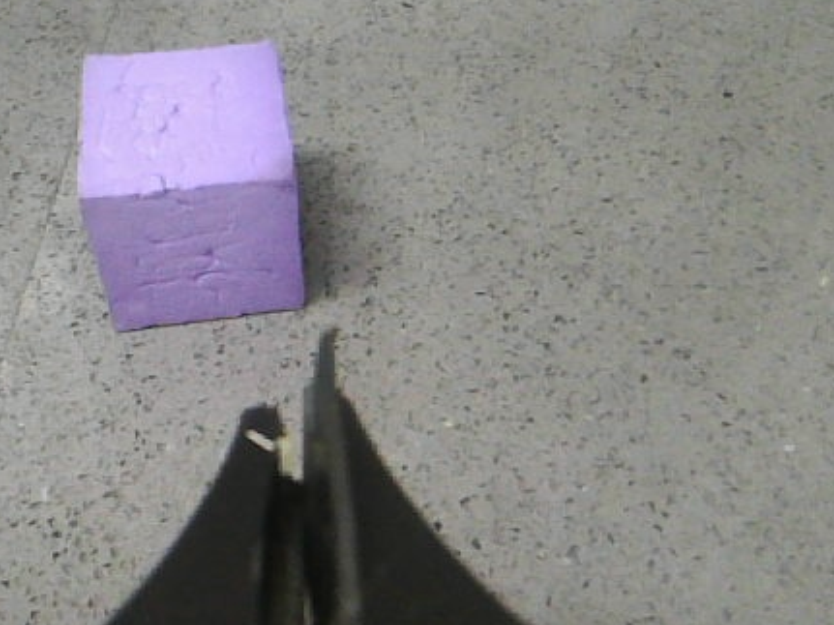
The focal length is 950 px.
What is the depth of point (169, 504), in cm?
25.3
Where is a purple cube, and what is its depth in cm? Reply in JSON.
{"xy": [186, 178], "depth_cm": 25.2}
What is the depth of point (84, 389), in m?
0.278
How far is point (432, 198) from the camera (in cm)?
32.2
